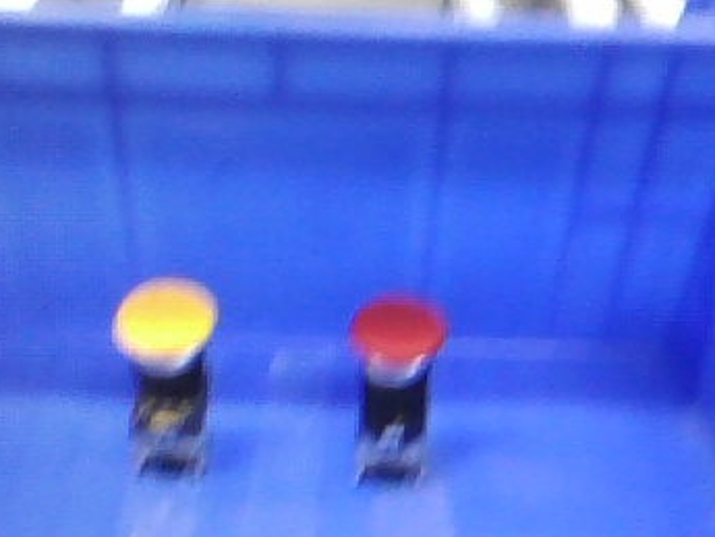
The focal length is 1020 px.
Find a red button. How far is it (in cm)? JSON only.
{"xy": [396, 326], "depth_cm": 40.8}
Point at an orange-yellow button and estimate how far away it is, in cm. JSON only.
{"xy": [166, 320], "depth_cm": 40.3}
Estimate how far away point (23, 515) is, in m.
0.42
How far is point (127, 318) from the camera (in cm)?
40.1
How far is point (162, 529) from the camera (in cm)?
42.2
